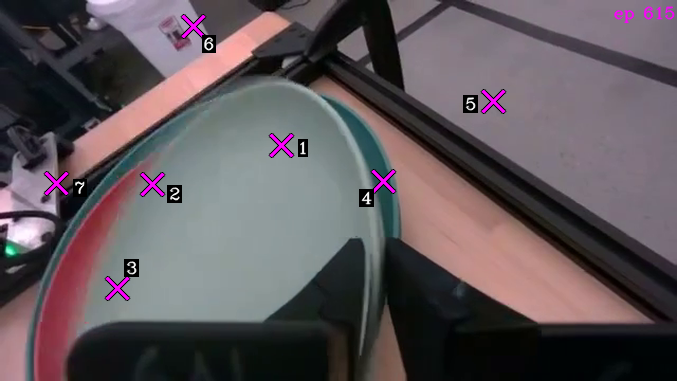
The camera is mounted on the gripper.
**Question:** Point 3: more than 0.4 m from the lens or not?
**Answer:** Nope.

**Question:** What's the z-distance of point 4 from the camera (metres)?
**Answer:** 0.191 m.

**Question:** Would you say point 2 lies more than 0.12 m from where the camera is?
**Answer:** Yep.

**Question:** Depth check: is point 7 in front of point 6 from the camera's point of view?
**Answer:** Yep.

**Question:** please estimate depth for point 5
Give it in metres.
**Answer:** 1.339 m.

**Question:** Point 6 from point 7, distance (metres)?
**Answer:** 1.856 m.

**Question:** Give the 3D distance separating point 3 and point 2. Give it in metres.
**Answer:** 0.075 m.

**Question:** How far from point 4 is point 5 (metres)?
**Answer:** 1.334 m.

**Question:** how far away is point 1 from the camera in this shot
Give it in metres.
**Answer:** 0.208 m.

